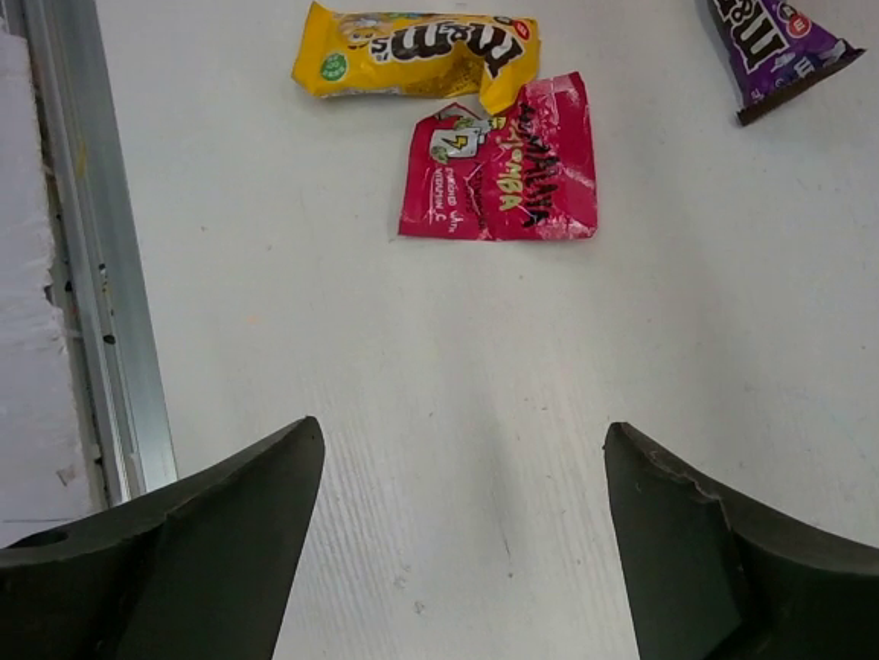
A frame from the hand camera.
the pink candy packet near [512, 174] forward distance from tips along the gripper's pointing direction = 0.20 meters
the yellow candy packet near [424, 55]/the dark purple candy packet near [780, 52] closer to jaws = the yellow candy packet
lateral gap from the gripper to the pink candy packet near [512, 174] = right by 0.02 meters
